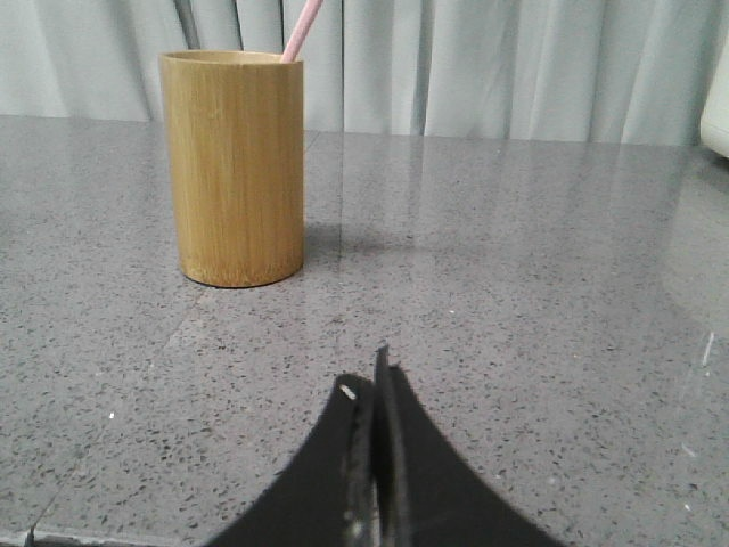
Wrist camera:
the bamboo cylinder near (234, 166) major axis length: 5.8 in.
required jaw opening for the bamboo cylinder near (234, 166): 3.0 in.
